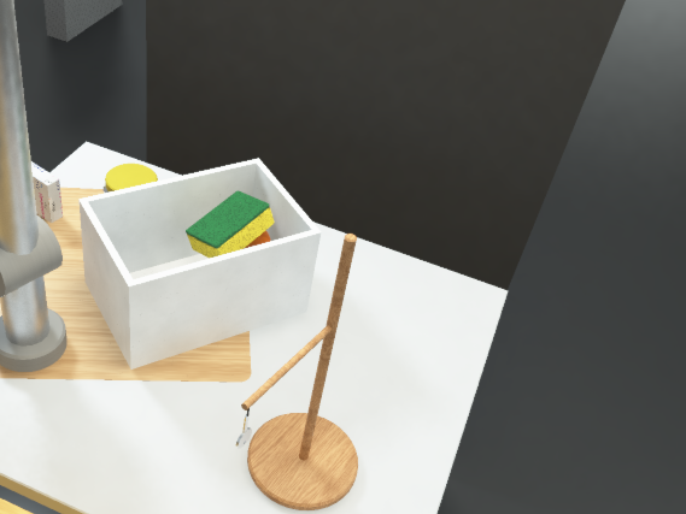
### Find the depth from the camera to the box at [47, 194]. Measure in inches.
53.0

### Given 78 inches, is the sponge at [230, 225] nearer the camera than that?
yep

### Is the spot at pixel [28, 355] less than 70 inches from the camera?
yep

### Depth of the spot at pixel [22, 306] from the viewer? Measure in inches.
42.8

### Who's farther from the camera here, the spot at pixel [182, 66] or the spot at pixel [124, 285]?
spot at pixel [182, 66]

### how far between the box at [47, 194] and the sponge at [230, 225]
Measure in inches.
14.5

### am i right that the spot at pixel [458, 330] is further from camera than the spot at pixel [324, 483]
yep

